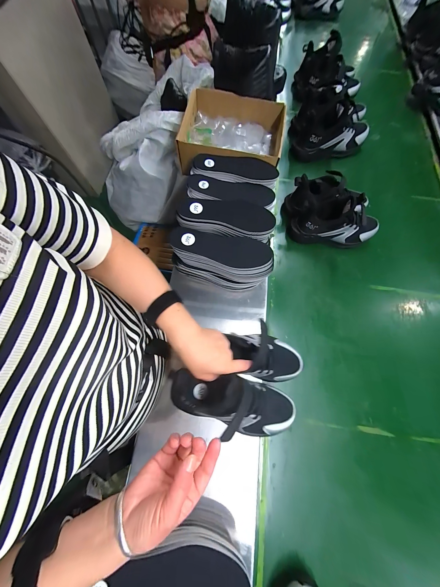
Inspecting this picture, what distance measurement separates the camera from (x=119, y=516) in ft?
0.673

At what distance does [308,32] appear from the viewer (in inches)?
38.93

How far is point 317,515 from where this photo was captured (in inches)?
14.36

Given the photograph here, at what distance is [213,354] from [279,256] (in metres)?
0.368

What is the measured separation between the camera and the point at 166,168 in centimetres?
78.2

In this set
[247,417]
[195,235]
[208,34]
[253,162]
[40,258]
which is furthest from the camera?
[208,34]

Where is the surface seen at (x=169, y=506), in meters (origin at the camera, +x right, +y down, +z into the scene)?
(-0.051, 0.216, 0.202)

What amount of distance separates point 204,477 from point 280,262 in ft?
1.538

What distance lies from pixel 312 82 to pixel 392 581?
52.75 inches

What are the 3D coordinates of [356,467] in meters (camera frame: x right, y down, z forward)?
(0.273, 0.348, 0.398)

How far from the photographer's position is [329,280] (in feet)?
1.684

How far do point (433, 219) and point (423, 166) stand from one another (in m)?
0.213

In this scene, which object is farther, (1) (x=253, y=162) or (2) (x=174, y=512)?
(1) (x=253, y=162)

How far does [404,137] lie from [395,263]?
509 millimetres

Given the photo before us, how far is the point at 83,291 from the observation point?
0.193 metres

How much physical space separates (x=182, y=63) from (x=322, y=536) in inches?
56.67

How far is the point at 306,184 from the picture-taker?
0.511 metres

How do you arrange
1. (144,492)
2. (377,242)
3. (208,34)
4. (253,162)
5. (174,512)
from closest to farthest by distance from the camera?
(174,512)
(144,492)
(253,162)
(377,242)
(208,34)

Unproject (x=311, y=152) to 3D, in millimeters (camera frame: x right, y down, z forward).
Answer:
(297, -457, 645)

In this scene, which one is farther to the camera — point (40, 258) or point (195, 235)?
point (195, 235)

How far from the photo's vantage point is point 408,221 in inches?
23.71

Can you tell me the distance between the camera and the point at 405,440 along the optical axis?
0.412 metres

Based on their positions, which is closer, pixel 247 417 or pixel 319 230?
pixel 247 417
